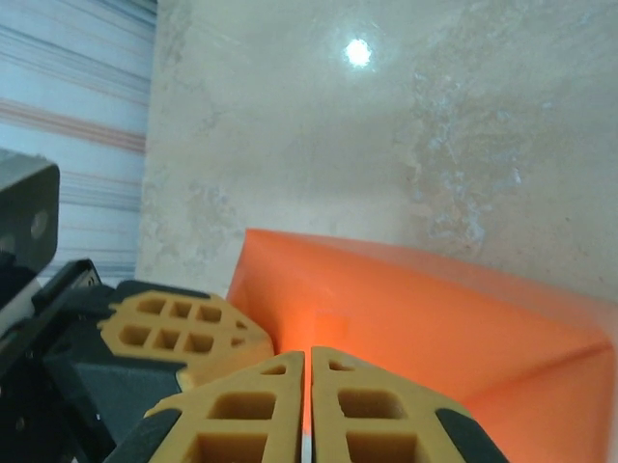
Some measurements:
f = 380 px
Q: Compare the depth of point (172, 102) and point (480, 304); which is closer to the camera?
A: point (480, 304)
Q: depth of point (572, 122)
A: about 225 mm
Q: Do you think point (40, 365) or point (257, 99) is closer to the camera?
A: point (40, 365)
